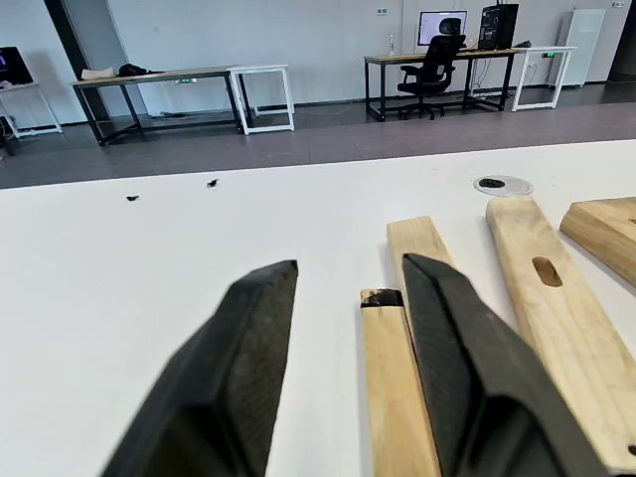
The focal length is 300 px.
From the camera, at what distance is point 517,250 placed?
0.225 m

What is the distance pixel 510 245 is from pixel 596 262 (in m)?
0.078

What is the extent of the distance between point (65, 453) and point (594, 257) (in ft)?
1.244

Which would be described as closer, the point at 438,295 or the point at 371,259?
the point at 438,295

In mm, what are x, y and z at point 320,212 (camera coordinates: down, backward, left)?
(-50, -353, 6)

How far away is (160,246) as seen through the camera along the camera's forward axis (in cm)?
31.0

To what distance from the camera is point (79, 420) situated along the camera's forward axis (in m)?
0.164

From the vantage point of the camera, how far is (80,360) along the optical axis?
0.198m

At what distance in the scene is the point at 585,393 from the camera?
0.451 ft

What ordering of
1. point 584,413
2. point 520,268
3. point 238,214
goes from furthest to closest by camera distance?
point 238,214 > point 520,268 > point 584,413

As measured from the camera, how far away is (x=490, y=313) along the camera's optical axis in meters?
0.064

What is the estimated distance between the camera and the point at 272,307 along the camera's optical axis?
0.075m

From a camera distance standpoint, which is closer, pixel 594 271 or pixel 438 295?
pixel 438 295

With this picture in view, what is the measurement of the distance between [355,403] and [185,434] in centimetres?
12.4

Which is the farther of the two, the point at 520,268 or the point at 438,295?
the point at 520,268

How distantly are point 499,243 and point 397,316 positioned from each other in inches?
5.08

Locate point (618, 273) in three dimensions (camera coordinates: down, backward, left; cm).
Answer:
(1.5, -22.5, -22.1)

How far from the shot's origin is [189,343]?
0.060m

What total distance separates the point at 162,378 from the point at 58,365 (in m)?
0.204

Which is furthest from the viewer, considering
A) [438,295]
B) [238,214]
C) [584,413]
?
[238,214]

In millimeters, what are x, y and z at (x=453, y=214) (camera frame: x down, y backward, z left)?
(-44, -329, -140)

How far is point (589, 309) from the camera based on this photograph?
0.174 meters
